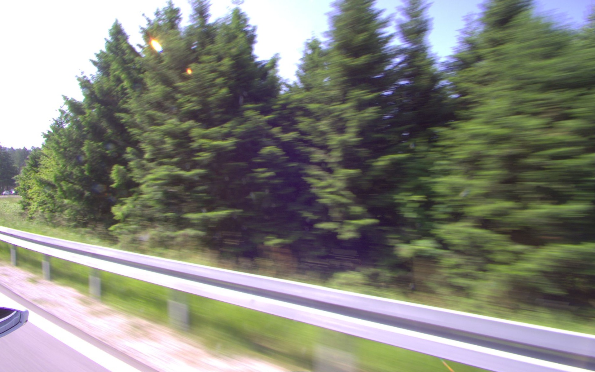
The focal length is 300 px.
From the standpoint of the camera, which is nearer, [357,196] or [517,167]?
[517,167]

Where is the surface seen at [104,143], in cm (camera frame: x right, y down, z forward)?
(-1093, -265, 1723)

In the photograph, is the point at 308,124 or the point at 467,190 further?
the point at 308,124

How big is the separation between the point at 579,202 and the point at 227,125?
10.0 meters

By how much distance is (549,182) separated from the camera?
6322 millimetres

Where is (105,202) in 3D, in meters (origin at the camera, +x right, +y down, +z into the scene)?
(-11.37, 0.62, 17.96)

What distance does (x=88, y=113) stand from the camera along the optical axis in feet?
54.6

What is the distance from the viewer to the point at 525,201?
749 centimetres

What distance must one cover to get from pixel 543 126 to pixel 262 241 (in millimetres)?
7957

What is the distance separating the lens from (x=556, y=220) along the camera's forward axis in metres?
6.19

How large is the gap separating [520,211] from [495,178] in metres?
0.92

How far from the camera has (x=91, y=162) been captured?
17262 mm

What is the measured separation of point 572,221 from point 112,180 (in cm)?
1944

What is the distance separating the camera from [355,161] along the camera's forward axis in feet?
37.2

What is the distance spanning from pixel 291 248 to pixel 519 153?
7.09m

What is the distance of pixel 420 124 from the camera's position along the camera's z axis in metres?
13.3

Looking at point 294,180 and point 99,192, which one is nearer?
point 294,180

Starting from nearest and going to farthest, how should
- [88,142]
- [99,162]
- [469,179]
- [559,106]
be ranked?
[559,106] < [469,179] < [88,142] < [99,162]

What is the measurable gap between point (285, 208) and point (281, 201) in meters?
0.53

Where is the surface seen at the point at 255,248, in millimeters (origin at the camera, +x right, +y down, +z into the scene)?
(-1486, 1900, 10597)

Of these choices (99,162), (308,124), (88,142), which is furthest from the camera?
(99,162)

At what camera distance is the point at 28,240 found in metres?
6.11

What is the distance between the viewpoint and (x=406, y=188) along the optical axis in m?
9.09
